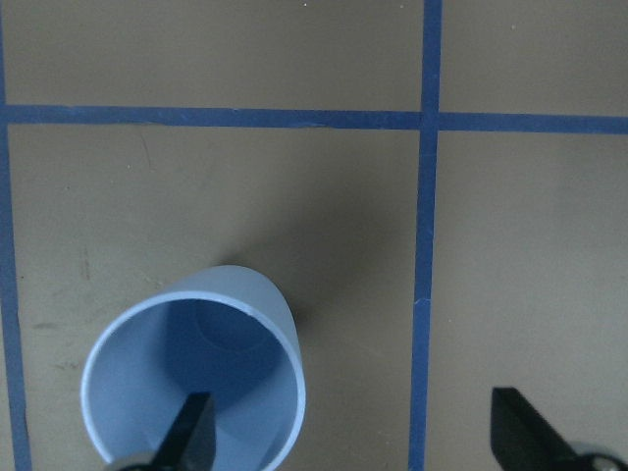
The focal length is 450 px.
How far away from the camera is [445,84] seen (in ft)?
0.813

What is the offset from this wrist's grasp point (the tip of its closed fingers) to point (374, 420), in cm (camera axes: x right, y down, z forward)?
(2.2, 5.3, 11.2)

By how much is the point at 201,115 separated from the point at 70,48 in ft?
0.252

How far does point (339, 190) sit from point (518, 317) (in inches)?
5.09

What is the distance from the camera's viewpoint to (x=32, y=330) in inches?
10.19

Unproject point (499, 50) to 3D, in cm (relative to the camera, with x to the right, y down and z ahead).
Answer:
(9.8, -9.9, 24.6)

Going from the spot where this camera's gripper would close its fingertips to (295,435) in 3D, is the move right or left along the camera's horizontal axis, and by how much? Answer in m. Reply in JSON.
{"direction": "left", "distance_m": 0.020}

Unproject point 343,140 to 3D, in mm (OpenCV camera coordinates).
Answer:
(13, -51, 250)

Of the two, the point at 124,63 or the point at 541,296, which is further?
the point at 541,296

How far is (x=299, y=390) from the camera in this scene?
0.162 metres

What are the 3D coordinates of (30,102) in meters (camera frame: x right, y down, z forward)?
(-0.156, -0.070, 0.243)

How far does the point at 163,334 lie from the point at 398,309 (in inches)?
5.10

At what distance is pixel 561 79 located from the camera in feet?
0.817

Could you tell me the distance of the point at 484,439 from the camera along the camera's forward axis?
10.82 inches

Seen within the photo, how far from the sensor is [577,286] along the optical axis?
0.867ft

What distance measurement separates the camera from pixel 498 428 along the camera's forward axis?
14.0 cm

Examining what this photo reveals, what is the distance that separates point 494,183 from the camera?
25.5 cm

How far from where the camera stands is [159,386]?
0.206 meters

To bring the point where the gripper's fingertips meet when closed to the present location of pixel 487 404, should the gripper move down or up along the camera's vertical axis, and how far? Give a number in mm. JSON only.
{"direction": "down", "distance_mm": 44}

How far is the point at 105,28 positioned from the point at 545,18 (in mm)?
236

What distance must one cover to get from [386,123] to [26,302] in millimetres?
226

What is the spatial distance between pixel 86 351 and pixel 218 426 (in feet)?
0.346

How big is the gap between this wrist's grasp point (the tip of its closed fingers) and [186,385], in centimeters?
10.2

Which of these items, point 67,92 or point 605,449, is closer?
point 67,92

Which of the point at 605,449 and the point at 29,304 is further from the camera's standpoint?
the point at 605,449
